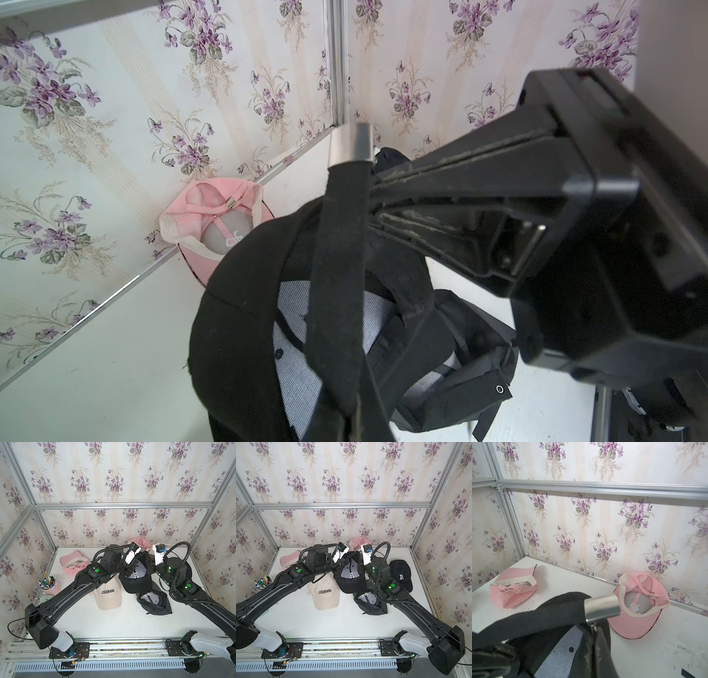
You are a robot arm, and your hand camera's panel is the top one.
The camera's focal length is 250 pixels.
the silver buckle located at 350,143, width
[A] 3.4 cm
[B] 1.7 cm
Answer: B
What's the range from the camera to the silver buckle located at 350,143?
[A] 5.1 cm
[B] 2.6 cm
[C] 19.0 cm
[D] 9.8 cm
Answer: D
